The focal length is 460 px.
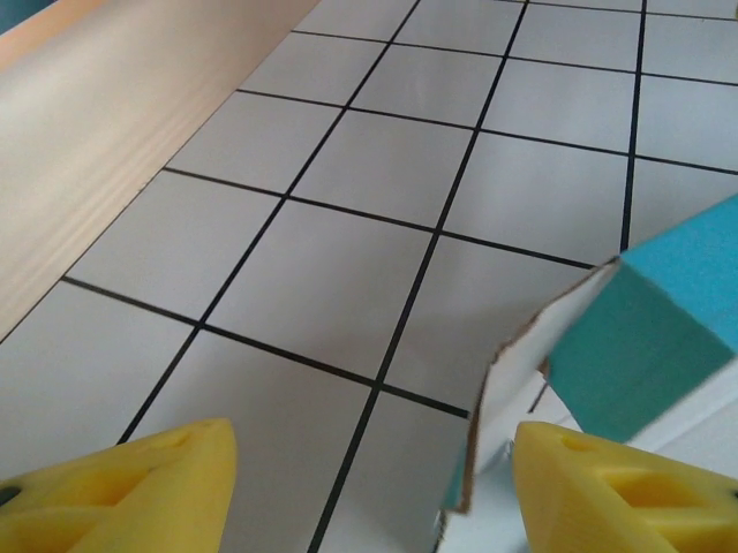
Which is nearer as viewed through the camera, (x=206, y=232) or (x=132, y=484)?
(x=132, y=484)

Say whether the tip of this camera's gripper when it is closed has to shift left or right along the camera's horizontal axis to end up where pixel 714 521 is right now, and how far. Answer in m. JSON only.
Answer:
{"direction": "right", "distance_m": 0.043}

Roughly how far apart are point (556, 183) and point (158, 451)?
27.0cm

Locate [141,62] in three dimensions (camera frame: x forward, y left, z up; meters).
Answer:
(0.280, 0.140, 0.134)

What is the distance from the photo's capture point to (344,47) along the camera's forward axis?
397 millimetres

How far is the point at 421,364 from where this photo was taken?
21.8 cm

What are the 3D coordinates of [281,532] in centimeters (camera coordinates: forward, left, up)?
(18.0, 3.4, -10.1)

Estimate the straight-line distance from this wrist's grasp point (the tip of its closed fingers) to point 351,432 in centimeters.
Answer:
11.3

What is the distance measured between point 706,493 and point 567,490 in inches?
0.71

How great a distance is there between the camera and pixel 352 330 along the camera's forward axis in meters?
0.231

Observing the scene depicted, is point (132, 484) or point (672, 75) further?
point (672, 75)

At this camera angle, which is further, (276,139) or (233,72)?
(233,72)

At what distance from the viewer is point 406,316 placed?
234 millimetres

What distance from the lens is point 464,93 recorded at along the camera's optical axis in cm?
34.4

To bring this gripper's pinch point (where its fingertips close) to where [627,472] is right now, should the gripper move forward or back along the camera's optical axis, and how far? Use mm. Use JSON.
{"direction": "back", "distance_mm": 23}

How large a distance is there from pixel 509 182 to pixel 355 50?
0.664 ft

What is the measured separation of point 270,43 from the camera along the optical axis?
39.8 centimetres

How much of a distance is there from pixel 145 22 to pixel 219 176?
0.329 feet

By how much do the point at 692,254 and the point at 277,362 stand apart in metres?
0.179

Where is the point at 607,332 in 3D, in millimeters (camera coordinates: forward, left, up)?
(96, -51, -11)

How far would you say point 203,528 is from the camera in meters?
0.078

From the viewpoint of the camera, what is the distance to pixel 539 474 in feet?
0.270

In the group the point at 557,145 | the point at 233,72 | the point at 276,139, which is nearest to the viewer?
the point at 557,145

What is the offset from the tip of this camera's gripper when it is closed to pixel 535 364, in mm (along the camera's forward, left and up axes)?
(20, -41, 13)

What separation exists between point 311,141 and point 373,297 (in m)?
0.142

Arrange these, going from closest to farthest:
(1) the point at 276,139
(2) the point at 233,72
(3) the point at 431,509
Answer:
(3) the point at 431,509
(1) the point at 276,139
(2) the point at 233,72

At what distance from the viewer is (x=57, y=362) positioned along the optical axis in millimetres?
233
